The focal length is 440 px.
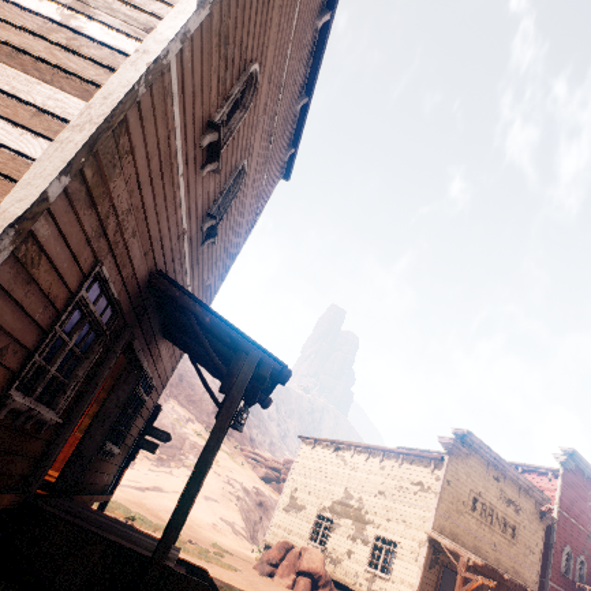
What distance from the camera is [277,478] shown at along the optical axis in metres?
49.3

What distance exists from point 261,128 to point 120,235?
16.2 feet

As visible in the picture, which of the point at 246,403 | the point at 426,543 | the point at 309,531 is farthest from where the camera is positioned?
the point at 309,531

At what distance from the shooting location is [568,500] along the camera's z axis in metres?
26.2

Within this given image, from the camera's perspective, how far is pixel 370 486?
21.2m

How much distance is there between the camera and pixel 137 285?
18.9ft

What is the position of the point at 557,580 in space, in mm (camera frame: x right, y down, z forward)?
(14676, 16075, 24026)

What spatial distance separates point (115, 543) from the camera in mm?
4783

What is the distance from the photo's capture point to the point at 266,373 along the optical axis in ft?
19.1

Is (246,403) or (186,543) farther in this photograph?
(186,543)

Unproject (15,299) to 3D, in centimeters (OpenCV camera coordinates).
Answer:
(-215, 4, 332)

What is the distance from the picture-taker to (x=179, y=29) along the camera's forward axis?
13.1 ft

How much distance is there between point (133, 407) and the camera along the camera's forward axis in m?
8.52

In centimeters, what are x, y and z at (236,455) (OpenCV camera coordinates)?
(-692, 1870, 4990)

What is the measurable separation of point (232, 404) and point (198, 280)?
407 cm

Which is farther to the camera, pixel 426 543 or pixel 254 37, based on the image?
pixel 426 543

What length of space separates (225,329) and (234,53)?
3.49m

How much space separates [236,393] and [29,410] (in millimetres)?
2317

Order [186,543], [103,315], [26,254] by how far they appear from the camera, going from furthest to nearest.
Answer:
[186,543], [103,315], [26,254]

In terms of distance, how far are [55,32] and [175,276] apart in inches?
158

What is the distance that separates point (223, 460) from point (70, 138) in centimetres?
4314

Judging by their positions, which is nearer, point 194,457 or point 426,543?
point 426,543

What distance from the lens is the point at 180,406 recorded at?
53.5m
